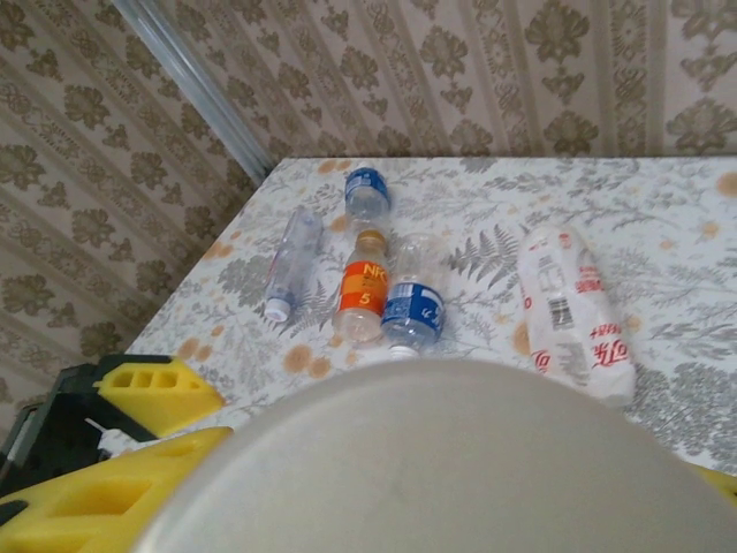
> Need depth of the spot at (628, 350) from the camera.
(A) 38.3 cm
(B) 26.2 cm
A
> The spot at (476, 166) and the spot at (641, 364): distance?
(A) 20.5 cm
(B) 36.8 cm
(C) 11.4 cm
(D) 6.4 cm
B
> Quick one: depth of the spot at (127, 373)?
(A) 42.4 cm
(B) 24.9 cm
B
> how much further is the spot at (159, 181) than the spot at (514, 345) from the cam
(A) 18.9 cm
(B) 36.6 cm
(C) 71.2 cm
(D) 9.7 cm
B
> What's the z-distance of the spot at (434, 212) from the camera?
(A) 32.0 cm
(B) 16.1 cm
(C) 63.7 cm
C
